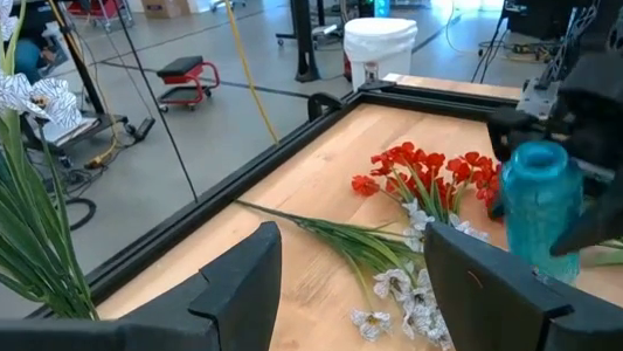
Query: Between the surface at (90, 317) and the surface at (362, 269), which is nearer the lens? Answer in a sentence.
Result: The surface at (90, 317) is closer.
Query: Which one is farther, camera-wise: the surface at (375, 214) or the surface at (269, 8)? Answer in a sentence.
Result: The surface at (269, 8) is farther.
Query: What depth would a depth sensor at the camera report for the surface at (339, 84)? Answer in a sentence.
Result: It's about 135.6 inches away.
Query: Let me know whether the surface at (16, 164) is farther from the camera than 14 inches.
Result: no
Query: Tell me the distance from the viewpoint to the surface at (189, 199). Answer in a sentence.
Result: The camera is 86.0 inches from the surface at (189, 199).
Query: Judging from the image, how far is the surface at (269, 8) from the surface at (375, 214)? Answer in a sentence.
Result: They're about 245.7 inches apart.
